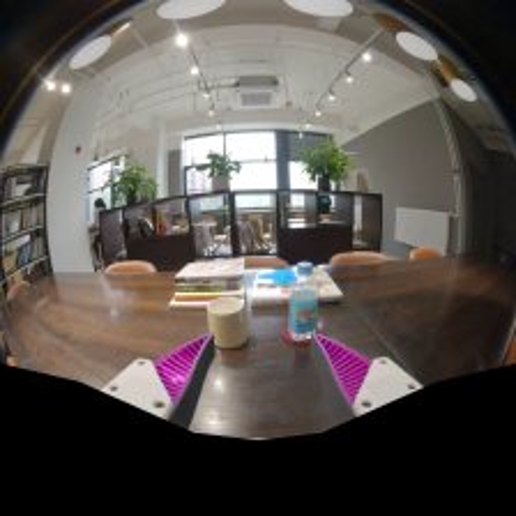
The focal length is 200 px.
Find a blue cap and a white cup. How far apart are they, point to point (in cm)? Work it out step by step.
Blue cap: at (302, 268), depth ≈ 38.0 cm
White cup: at (226, 316), depth ≈ 38.6 cm
Difference in the image plane ≈ 17.7 cm
Depth difference = 38.6 − 38.0 = 0.6 cm
Distance = √(difference in the image plane² + depth difference²) = √(17.7² + 0.6²) = 17.7 cm
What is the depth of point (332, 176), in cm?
176.5
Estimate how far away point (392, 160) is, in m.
3.19
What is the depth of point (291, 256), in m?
1.78
